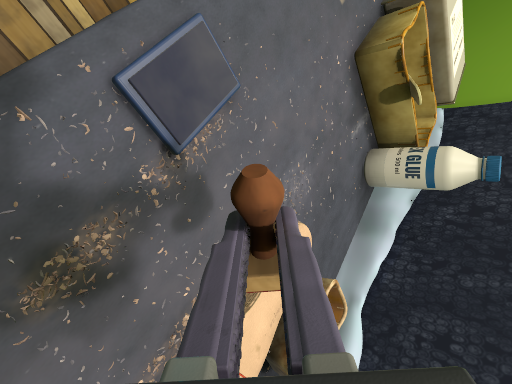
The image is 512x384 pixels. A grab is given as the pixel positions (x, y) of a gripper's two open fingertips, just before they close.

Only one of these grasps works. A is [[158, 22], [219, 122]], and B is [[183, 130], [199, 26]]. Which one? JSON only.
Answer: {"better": "A", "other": "too_narrow"}

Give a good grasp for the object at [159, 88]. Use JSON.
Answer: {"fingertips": [[148, 29], [215, 128]]}

